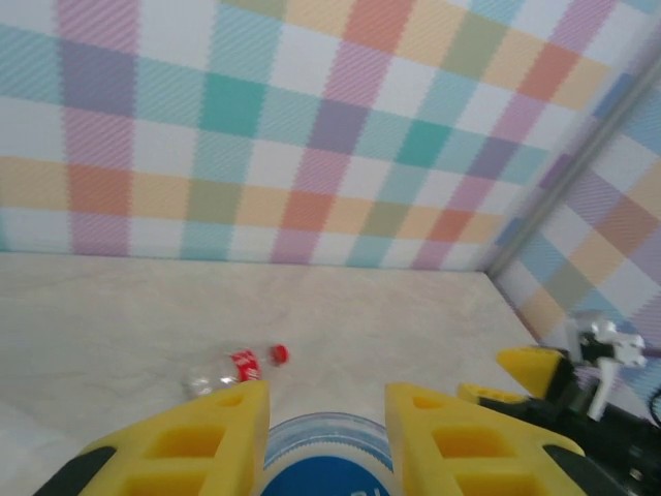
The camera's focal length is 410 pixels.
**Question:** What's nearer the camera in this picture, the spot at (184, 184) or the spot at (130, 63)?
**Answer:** the spot at (130, 63)

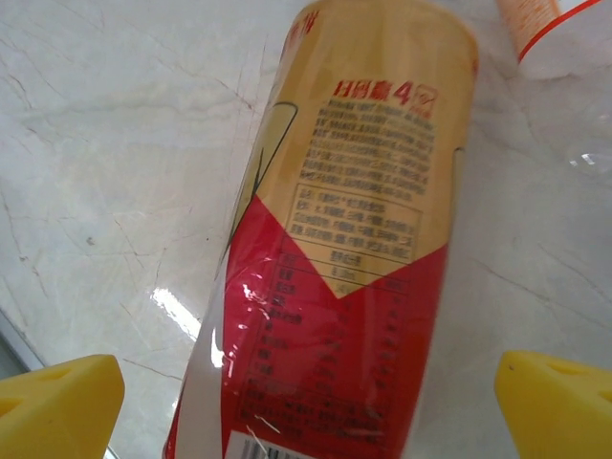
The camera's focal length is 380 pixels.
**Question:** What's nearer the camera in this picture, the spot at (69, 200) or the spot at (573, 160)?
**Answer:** the spot at (573, 160)

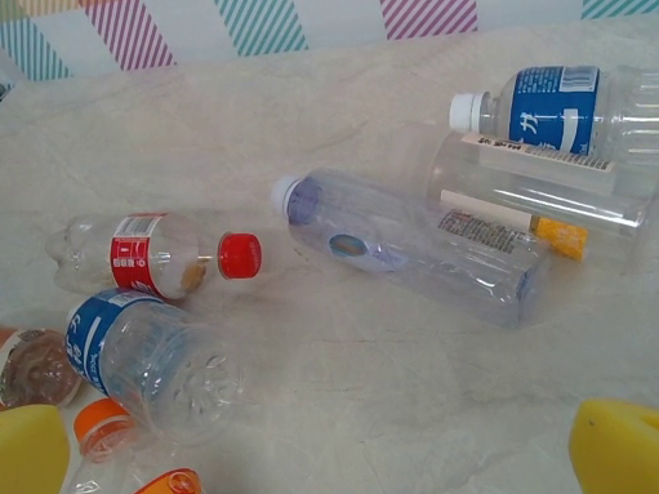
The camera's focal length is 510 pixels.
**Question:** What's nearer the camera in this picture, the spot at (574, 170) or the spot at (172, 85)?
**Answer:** the spot at (574, 170)

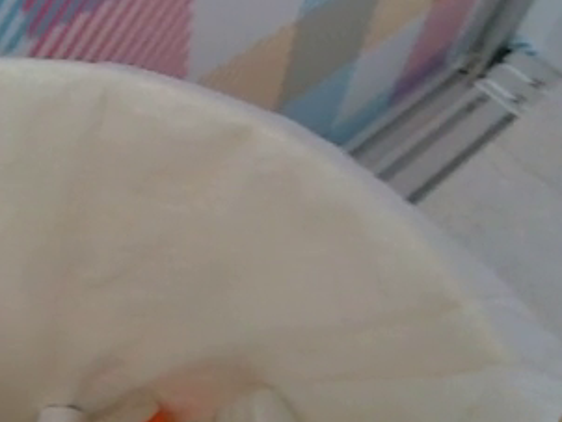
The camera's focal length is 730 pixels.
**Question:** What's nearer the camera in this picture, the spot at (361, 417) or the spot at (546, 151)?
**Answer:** the spot at (361, 417)

